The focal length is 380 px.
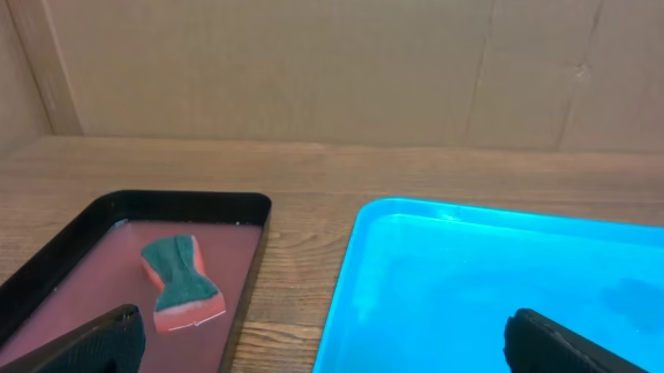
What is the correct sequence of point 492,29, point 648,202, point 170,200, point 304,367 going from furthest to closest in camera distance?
point 492,29 > point 648,202 > point 170,200 > point 304,367

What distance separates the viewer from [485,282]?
0.333 metres

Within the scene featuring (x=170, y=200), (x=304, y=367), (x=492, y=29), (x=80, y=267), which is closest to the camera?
(x=304, y=367)

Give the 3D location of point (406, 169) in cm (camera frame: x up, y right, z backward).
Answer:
(2.3, 10.5, -53.3)

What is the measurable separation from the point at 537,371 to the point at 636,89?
641 millimetres

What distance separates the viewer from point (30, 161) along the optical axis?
0.558 m

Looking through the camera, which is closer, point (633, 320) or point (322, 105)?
point (633, 320)

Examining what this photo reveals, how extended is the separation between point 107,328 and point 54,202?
478 mm

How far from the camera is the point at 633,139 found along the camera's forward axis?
583mm

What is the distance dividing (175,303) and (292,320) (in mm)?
90

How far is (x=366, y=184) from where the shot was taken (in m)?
0.495

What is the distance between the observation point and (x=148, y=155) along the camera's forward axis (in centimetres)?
57.5

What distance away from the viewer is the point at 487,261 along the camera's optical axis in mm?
358

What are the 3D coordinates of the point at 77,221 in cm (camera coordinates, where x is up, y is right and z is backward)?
(-3.3, -24.1, -34.8)

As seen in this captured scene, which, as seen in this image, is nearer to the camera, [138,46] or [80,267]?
[80,267]

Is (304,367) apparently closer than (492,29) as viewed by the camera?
Yes

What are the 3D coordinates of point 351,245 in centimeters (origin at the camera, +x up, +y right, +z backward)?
(-5.6, 1.8, -35.4)

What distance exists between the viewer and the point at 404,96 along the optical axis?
582 mm

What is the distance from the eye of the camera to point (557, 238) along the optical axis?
390 millimetres

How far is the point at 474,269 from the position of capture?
1.143 feet

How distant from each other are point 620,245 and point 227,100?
1.819 feet

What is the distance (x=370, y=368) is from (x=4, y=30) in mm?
722

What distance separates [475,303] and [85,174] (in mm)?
524
